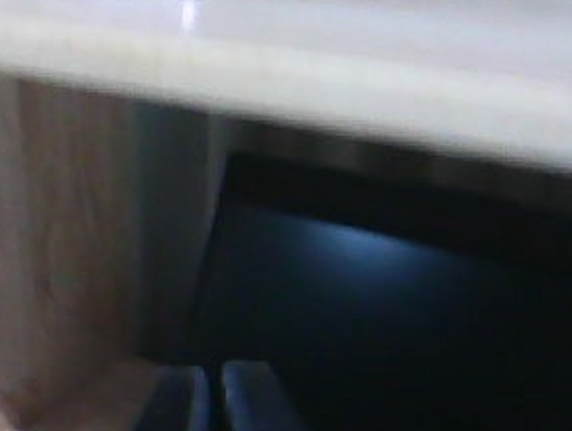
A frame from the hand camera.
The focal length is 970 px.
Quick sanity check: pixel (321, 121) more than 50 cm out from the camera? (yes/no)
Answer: No.
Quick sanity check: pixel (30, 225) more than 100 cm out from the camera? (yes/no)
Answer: No.
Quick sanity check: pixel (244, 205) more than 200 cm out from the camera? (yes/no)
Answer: No.
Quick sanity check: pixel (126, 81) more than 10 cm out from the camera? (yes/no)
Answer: Yes.
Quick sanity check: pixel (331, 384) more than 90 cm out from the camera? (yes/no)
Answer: No.
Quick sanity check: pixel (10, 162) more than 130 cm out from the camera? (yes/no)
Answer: No.
